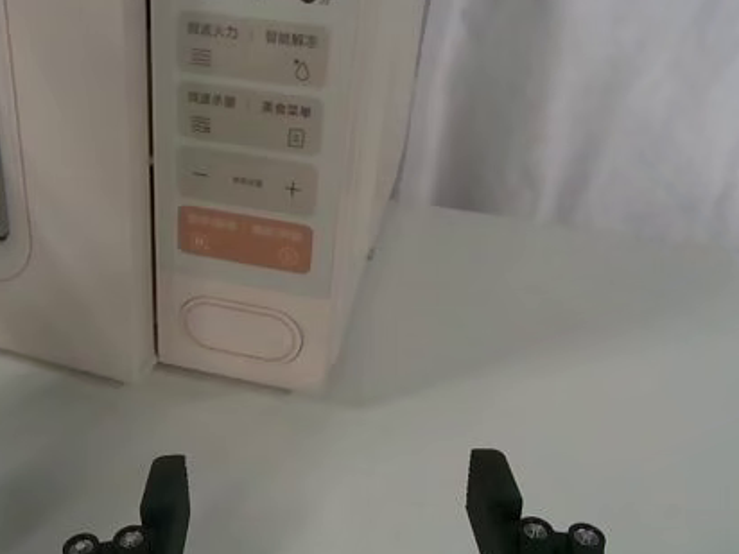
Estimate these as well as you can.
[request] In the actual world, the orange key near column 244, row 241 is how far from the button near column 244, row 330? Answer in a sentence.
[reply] A string stretched from the orange key near column 244, row 241 to the button near column 244, row 330 would measure 1.8 inches.
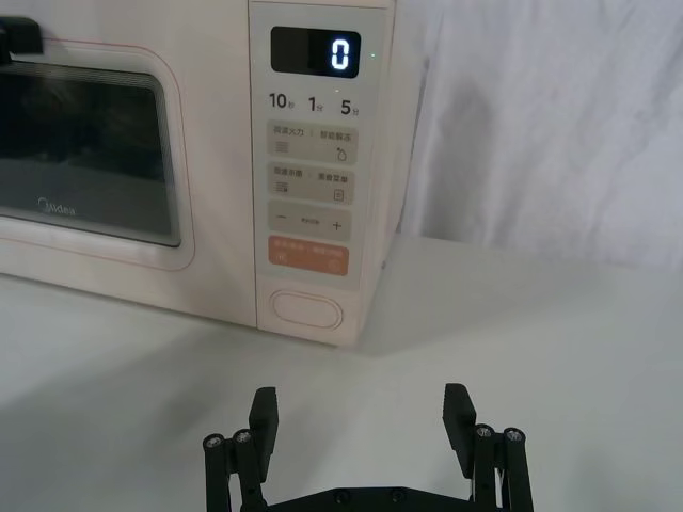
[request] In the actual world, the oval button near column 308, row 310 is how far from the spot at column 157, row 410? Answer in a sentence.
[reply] A string stretched from the oval button near column 308, row 310 to the spot at column 157, row 410 would measure 4.8 inches.
